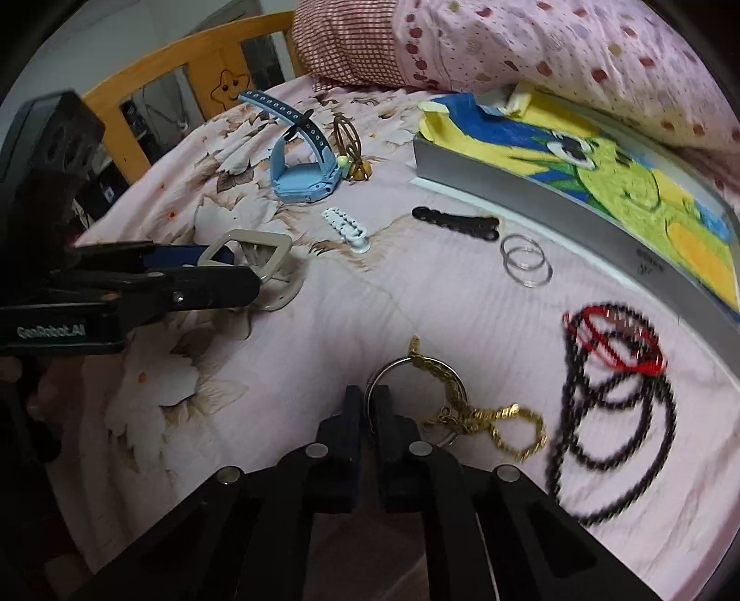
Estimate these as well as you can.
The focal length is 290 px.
The spot at (238, 420) is how far from the camera, in centimeters? -> 11.8 cm
Tell me the distance from the viewpoint to the spot at (570, 366). In centimeters, please. -> 10.7 cm
closer one? the spot at (362, 119) / the spot at (422, 484) -> The spot at (422, 484)
